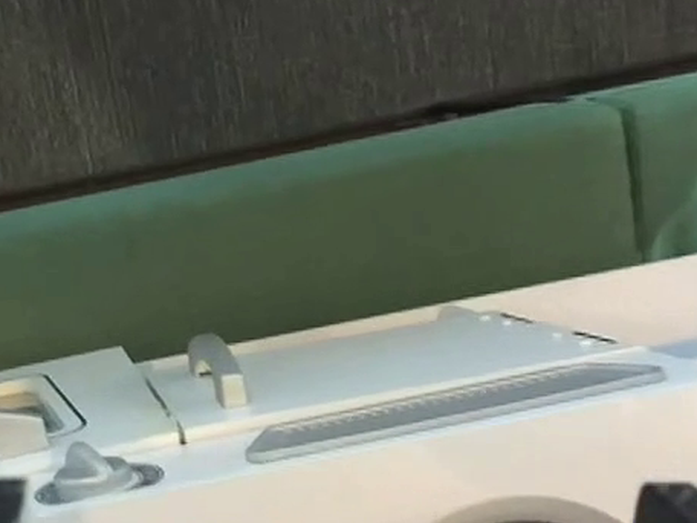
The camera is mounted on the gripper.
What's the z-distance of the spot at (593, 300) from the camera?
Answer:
It's 82.2 cm away.
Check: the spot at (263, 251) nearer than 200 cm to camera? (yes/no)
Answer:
Yes.
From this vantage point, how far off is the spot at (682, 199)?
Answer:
91.2 cm or so.
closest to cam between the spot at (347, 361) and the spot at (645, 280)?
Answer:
Pretty sure it's the spot at (347, 361).
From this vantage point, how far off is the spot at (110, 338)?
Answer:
It's roughly 78.4 cm from the lens.
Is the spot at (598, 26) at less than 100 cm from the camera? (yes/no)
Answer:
No.
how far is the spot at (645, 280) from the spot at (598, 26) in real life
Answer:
roughly 54.4 cm
